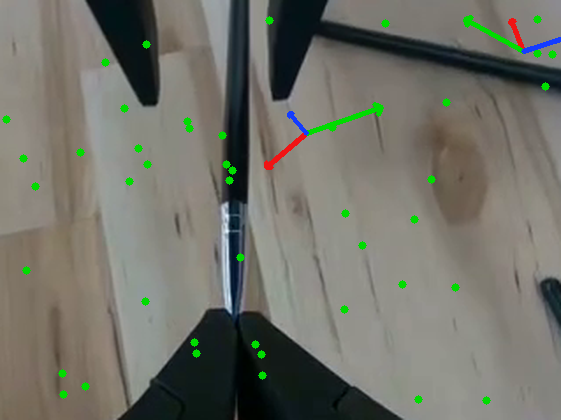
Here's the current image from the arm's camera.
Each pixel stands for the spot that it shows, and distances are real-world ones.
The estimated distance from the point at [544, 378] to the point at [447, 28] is 4 inches.
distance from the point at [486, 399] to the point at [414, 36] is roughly 4 inches
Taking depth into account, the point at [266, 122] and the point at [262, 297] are 2 inches apart.
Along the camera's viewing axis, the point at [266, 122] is 7 inches out.
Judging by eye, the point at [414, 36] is 8 inches from the camera.
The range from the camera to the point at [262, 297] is 7 inches.
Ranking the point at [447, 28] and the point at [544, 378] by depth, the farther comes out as the point at [447, 28].
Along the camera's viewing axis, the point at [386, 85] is 7 inches out.
